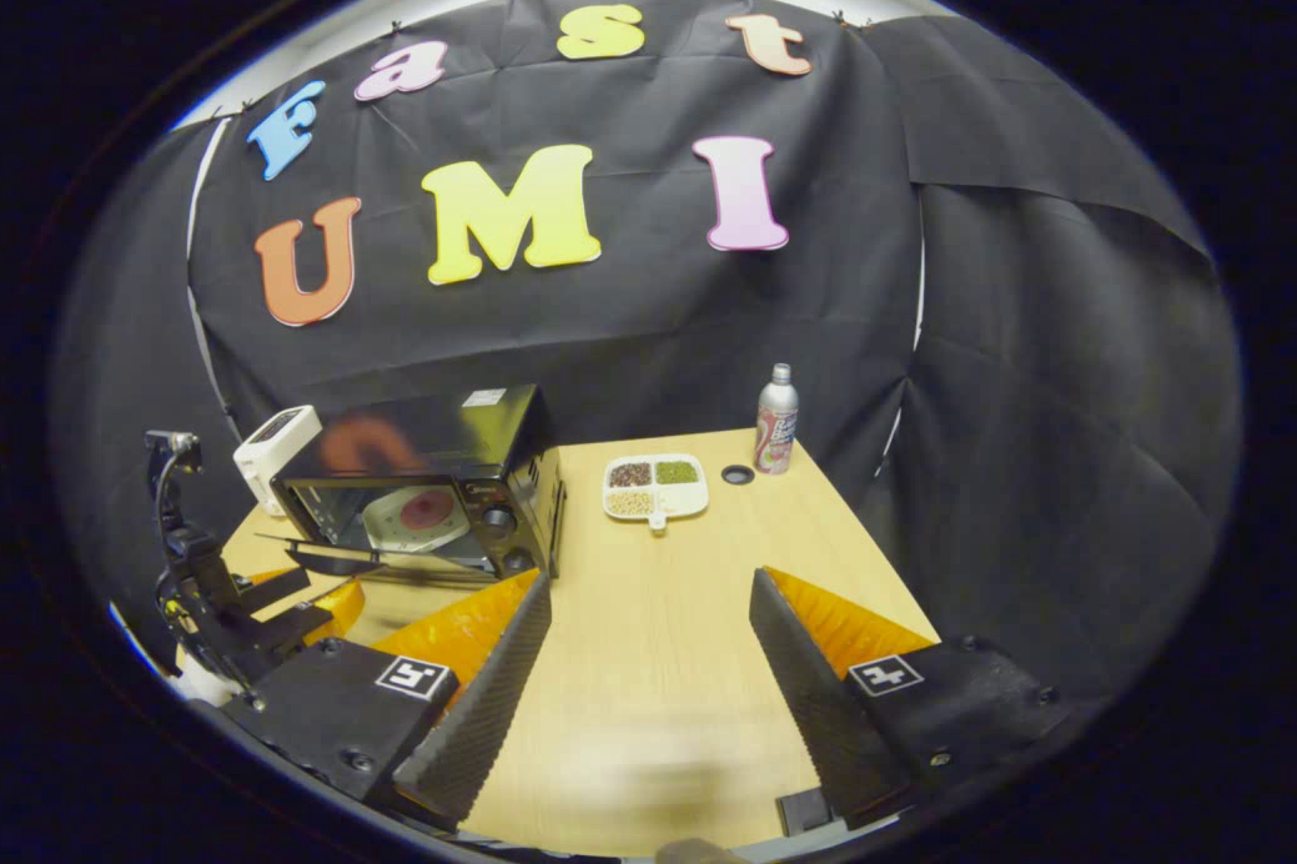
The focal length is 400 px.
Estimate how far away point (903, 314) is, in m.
0.722
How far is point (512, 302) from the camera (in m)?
0.697
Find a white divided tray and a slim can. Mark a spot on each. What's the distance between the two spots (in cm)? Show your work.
White divided tray: pixel (675, 500), depth ≈ 56.3 cm
Slim can: pixel (775, 403), depth ≈ 57.1 cm
Offset in the image plane ≈ 21.7 cm
Depth offset = 57.1 - 56.3 = 0.8 cm
Distance = sqrt(offset in the image plane^2 + depth offset^2) = sqrt(21.7^2 + 0.8^2) = 21.7 cm
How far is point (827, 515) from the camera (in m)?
0.515
